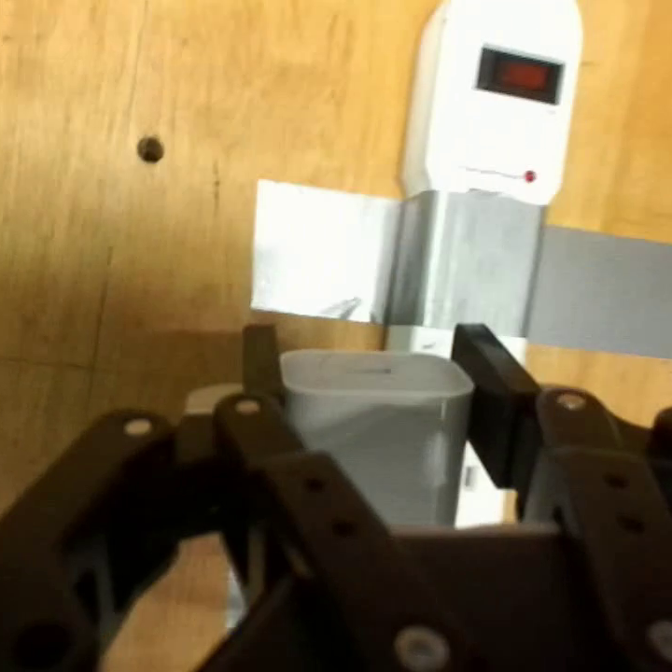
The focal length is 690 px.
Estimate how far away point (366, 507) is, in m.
0.090
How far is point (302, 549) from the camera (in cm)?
8.3
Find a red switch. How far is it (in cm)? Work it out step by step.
Location: (523, 77)
Edge pixels: (499, 72), (547, 78)
Size in pixels = √((547 - 499)² + (78 - 72)²) = 48 px
Actual size ≈ 1.7 cm
Distance from the camera = focal length · actual size / size in pixels = 690 · 1.7 / 48 = 24.4 cm
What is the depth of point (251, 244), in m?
0.248
